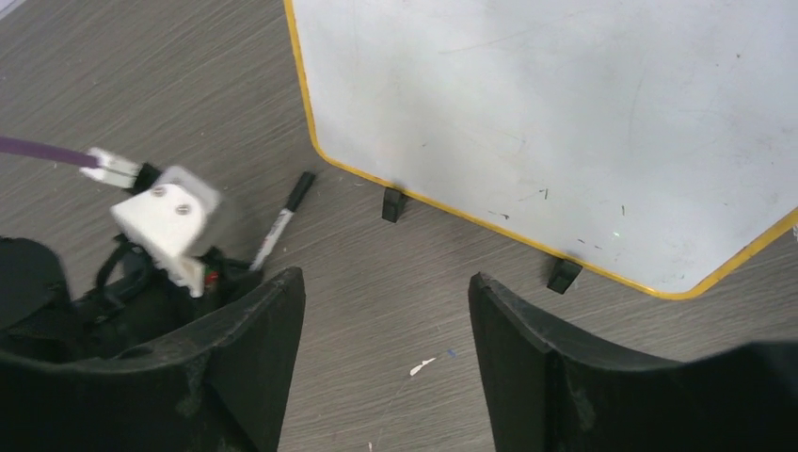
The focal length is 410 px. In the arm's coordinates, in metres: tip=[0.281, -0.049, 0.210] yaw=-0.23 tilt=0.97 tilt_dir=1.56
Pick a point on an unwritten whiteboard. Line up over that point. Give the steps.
Unwritten whiteboard: at (582, 120)
Spot straight below the gripper: (461, 267)
Offset right in the picture ≈ 0.081 m
Offset up in the picture ≈ 0.081 m
Picture right, in the arm's axes = (cos(yaw), sin(yaw)) = (cos(-0.23), sin(-0.23)) = (0.974, -0.228)
Picture up, in the arm's axes = (-sin(yaw), cos(yaw)) = (0.228, 0.974)
Move = offset right × picture right + offset up × picture up = 0.081 × (0.974, -0.228) + 0.081 × (0.228, 0.974) = (0.097, 0.060) m
New position = tip + move = (0.281, -0.049) + (0.097, 0.060) = (0.378, 0.011) m
Length of the move = √(0.097² + 0.060²) = 0.114 m
Lined up to begin with (within 0.02 m)? 0.114 ≥ 0.02, so no
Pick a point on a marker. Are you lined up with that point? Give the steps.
Marker: at (306, 181)
Spot straight below the gripper: (461, 267)
Offset right in the picture ≈ -0.141 m
Offset up in the picture ≈ 0.079 m
Picture right, in the arm's axes = (cos(yaw), sin(yaw)) = (cos(-0.23), sin(-0.23)) = (0.974, -0.228)
Picture up, in the arm's axes = (-sin(yaw), cos(yaw)) = (0.228, 0.974)
Move = offset right × picture right + offset up × picture up = -0.141 × (0.974, -0.228) + 0.079 × (0.228, 0.974) = (-0.119, 0.109) m
New position = tip + move = (0.281, -0.049) + (-0.119, 0.109) = (0.162, 0.060) m
Length of the move = √((-0.119)² + 0.109²) = 0.161 m
Lined up (within 0.02 m)? 0.161 ≥ 0.02, so no
